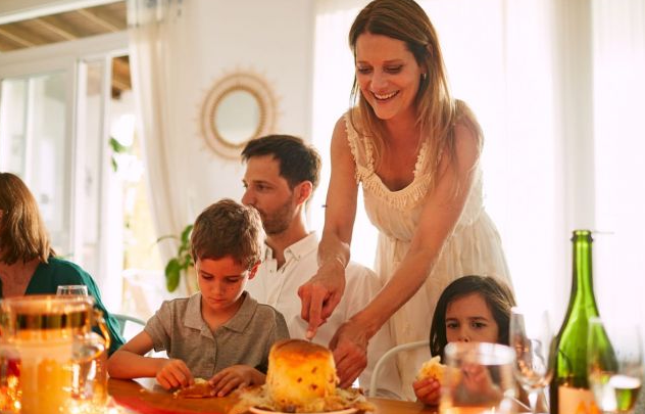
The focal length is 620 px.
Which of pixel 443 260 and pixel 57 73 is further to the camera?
pixel 57 73

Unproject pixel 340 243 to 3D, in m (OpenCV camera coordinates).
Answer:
(0.05, 0.11, 1.86)

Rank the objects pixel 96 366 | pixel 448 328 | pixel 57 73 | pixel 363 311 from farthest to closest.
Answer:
pixel 57 73
pixel 448 328
pixel 363 311
pixel 96 366

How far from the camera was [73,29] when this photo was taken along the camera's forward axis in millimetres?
6175

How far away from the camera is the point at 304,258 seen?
224 cm

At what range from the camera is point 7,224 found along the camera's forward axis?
2088mm

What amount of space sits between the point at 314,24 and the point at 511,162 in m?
1.74

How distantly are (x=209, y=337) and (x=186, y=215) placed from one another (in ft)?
10.9

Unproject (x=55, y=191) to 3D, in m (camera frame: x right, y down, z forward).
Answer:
(-2.50, -0.14, 5.79)

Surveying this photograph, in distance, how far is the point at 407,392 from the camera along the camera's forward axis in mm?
1965

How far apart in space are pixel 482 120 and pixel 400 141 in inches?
83.2

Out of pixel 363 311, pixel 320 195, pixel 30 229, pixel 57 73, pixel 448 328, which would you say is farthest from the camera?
pixel 57 73

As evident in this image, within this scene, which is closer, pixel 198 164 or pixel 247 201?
pixel 247 201

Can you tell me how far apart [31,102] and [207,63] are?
2206 millimetres

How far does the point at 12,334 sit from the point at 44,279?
4.41 feet

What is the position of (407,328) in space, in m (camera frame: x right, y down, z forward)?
(0.28, 0.39, 2.00)

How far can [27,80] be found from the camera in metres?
6.00

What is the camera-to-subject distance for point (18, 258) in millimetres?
2101

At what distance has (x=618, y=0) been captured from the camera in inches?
146

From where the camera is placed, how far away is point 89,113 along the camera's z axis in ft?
19.8

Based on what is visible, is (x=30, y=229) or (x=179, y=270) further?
(x=179, y=270)

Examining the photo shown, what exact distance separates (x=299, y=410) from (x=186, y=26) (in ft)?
14.6

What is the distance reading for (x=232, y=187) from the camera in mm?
4772
